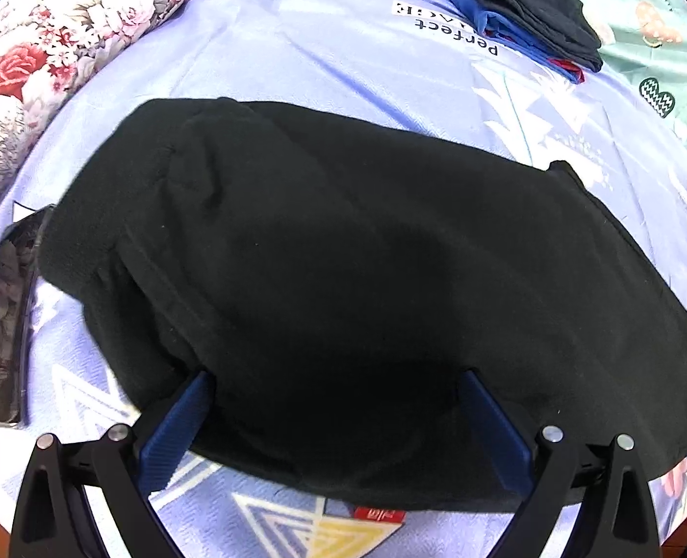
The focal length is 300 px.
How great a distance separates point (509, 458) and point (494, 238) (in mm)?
99

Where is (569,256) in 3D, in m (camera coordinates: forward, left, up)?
(0.139, -0.131, 0.014)

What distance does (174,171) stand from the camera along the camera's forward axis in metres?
0.102

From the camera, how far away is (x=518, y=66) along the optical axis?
0.245 m

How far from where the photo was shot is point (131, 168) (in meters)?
0.095

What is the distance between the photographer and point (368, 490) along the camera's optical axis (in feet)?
0.300

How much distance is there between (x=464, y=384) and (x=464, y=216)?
74 mm

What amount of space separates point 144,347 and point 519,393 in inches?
6.02

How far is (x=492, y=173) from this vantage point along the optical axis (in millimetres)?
144

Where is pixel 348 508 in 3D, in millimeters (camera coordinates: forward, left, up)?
(95, -3, -92)

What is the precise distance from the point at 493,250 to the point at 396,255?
0.164ft

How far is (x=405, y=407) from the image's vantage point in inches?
4.05

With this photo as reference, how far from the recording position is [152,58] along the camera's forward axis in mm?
189

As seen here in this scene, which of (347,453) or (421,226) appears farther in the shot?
(421,226)

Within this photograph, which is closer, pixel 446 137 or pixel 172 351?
pixel 172 351

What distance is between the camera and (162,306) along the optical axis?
95 millimetres

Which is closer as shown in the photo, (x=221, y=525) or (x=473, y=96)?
(x=221, y=525)
